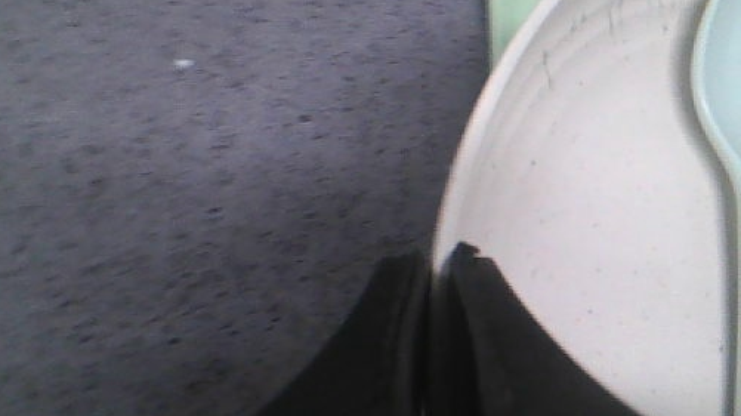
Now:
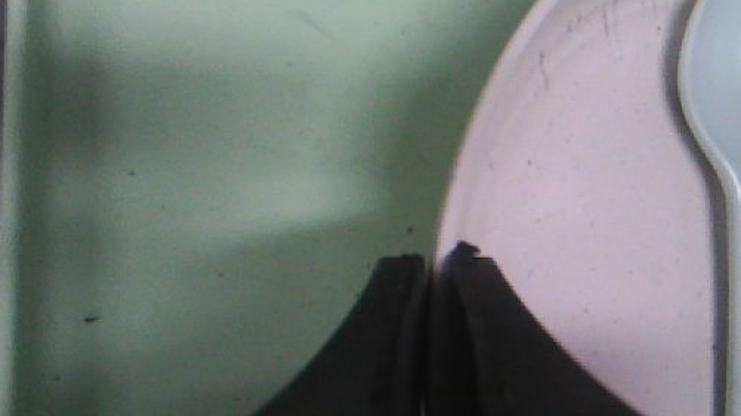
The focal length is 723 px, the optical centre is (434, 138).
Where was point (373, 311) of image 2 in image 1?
on the gripper
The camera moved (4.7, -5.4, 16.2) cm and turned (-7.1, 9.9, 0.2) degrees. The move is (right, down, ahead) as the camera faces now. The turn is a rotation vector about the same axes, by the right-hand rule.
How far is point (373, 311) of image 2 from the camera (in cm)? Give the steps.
Match in image 1: it moves with the camera, so can't triangulate
Estimated depth ≈ 10.0 cm
